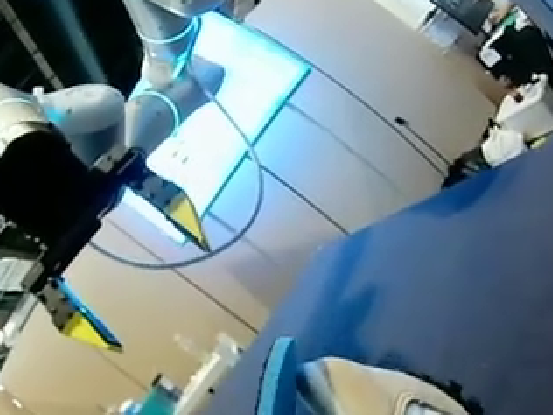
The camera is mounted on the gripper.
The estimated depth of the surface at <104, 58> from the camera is 4.83 m.
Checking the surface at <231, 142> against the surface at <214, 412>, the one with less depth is the surface at <214, 412>.
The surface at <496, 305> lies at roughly 0.23 m from the camera.
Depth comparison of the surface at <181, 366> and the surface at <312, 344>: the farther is the surface at <181, 366>.
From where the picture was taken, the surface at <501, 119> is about 1.98 m away.
